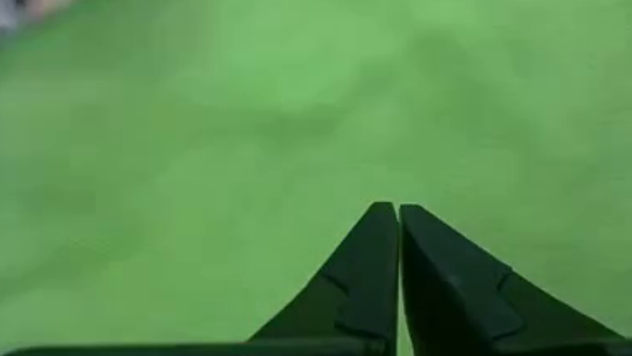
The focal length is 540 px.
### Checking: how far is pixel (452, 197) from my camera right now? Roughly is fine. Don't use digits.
Fourteen centimetres

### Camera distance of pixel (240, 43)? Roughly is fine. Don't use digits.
Twenty-one centimetres

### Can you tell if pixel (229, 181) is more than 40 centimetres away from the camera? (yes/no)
No

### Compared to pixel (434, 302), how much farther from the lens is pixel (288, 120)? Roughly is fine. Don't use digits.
Ten centimetres

